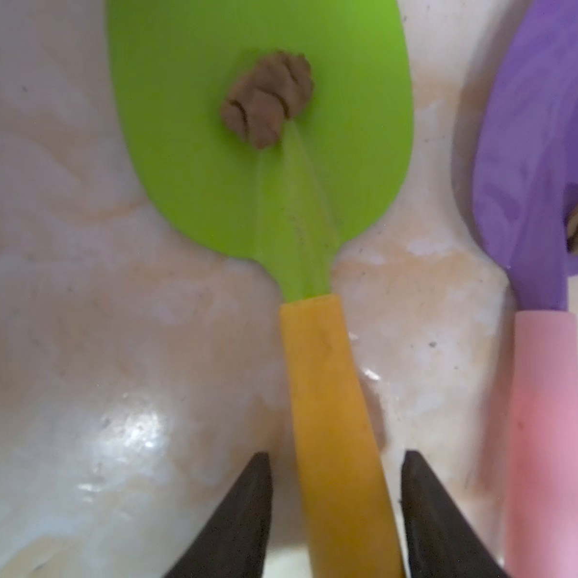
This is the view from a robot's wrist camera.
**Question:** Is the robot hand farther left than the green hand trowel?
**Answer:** No

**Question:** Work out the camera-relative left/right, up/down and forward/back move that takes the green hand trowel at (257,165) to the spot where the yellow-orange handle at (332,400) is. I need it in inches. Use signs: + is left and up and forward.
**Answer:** -0.8, -2.2, -0.4

